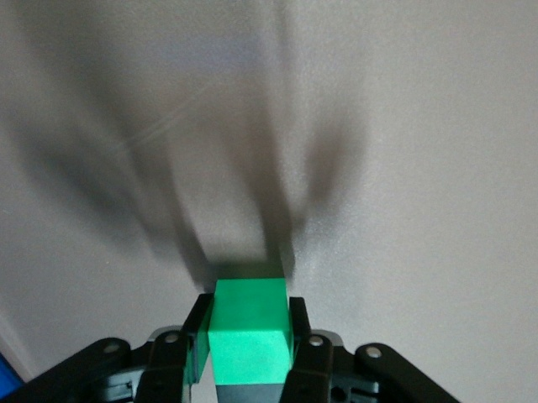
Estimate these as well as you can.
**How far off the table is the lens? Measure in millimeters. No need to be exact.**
Roughly 119 mm.

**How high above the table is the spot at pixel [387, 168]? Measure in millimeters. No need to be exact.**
Roughly 0 mm.

